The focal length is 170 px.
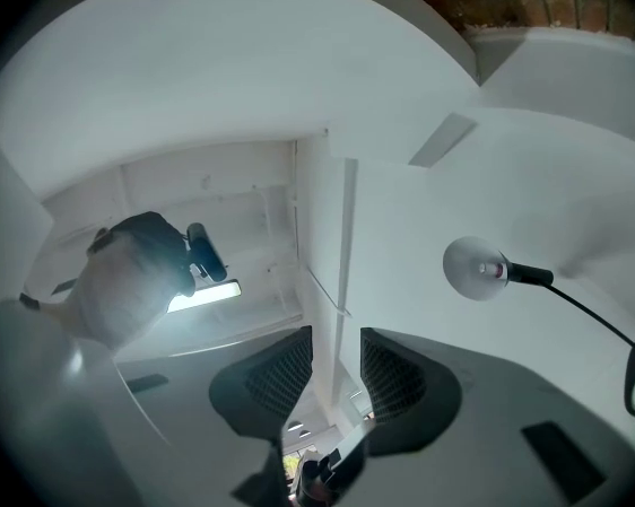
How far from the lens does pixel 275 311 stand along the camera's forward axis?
285.4cm

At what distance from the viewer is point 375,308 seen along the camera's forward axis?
102.0 cm

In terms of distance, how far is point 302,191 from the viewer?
60.07 inches

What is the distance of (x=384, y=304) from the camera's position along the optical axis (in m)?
0.93

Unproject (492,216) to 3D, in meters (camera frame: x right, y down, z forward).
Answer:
(0.500, -0.103, 0.338)

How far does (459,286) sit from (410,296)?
0.46 meters

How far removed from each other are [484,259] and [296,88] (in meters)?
0.65

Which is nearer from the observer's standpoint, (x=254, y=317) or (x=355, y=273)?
(x=355, y=273)

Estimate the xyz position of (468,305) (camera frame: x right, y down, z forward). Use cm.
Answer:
(53.0, 19.6, 46.2)

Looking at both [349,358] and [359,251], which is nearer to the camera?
[359,251]

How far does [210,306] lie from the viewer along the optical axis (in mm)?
2328

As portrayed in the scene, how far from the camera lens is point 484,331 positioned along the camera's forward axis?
40.8 cm

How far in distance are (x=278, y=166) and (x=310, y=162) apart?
17.99 inches

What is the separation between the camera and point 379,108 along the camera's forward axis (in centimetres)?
43.8

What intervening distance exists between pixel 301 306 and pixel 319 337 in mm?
753

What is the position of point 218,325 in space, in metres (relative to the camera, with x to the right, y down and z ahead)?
(-1.644, 1.195, 2.558)

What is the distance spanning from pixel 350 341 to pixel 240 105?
5.970 feet

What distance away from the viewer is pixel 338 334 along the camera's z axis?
1.67 metres

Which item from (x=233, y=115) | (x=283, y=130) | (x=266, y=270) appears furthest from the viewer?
(x=266, y=270)

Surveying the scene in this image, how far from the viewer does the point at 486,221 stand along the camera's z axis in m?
0.36

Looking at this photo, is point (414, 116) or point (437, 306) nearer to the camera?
point (414, 116)

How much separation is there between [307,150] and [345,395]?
375.1 centimetres

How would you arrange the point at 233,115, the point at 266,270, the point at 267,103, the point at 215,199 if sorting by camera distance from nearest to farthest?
the point at 267,103
the point at 233,115
the point at 215,199
the point at 266,270
